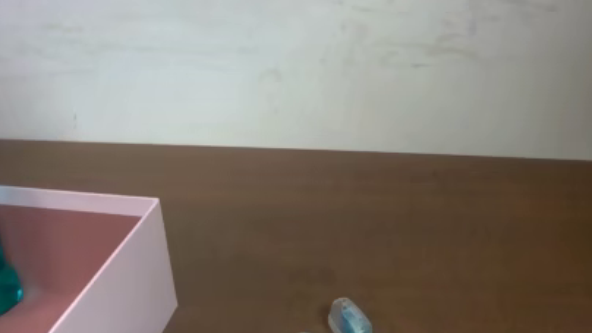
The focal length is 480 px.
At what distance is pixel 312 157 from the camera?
0.611 metres

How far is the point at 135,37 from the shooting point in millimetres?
594

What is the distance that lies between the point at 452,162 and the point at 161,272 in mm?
409

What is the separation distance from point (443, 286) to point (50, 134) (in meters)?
0.551

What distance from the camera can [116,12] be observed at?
583 millimetres

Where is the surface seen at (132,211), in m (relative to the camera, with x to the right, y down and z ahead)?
(-0.107, 0.030, 0.319)

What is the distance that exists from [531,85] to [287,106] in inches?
11.88

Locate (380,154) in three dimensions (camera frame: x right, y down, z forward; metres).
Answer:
(0.111, -0.015, 0.621)

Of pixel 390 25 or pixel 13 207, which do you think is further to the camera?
pixel 390 25

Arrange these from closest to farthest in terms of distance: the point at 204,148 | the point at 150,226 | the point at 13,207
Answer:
the point at 150,226, the point at 13,207, the point at 204,148

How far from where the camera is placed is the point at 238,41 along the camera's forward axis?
58.5 cm

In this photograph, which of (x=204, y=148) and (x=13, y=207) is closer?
(x=13, y=207)

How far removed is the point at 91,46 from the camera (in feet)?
1.980

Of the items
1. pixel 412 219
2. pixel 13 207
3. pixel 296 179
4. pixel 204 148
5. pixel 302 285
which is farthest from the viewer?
pixel 204 148

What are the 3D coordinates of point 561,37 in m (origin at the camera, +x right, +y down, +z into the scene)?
(0.310, -0.150, 0.547)

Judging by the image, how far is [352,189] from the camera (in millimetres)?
533

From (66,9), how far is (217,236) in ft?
1.136

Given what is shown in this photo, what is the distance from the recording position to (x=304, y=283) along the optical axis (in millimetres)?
382

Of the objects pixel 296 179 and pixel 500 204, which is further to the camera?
pixel 296 179

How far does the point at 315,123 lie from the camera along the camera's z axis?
62.3cm

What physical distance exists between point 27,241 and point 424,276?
1.005 feet

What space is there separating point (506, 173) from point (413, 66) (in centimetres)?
17.3

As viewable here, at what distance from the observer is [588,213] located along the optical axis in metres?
0.483
